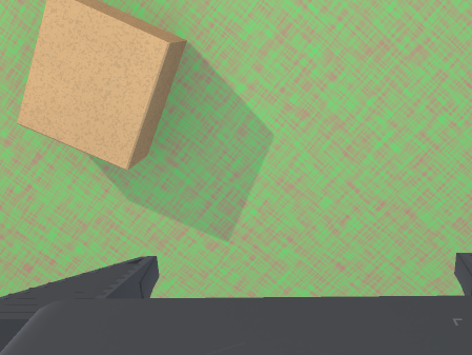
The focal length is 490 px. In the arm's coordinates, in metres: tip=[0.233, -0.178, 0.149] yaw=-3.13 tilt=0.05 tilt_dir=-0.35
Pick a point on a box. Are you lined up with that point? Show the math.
Box: pixel (99, 79)
Going straight down, the gripper lands at: (315, 151)
Offset right in the picture ≈ -0.098 m
Offset up in the picture ≈ 0.042 m
Picture right, in the arm's axes = (cos(yaw), sin(yaw)) = (cos(-3.13), sin(-3.13)) = (-1.000, -0.012)
Picture up, in the arm's axes = (-sin(yaw), cos(yaw)) = (0.012, -1.000)
Move = offset right * picture right + offset up * picture up = -0.098 * (-1.000, -0.012) + 0.042 * (0.012, -1.000) = (0.099, -0.041) m
Target = tip + move = (0.233, -0.178) + (0.099, -0.041) = (0.332, -0.219) m
Length of the move = sqrt(0.099^2 + (-0.041)^2) = 0.107 m
Lined up (within 0.02 m)? 0.107 >= 0.02, so no
